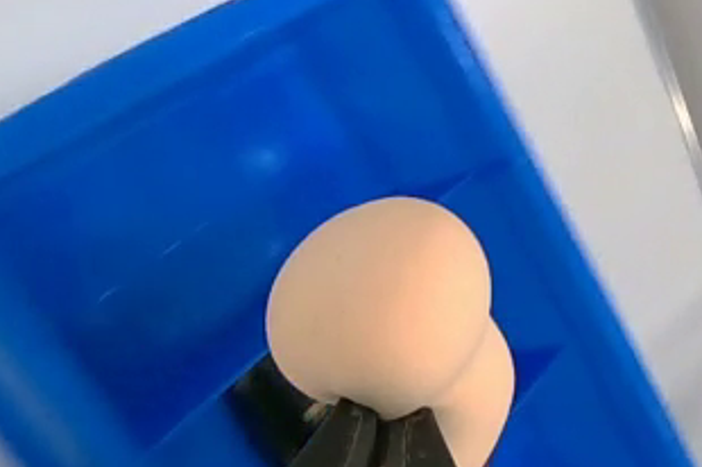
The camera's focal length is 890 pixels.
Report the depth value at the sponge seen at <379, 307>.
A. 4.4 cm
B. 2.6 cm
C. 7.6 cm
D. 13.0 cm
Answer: D.
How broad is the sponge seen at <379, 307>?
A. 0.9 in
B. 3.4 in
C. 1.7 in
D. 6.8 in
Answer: C.
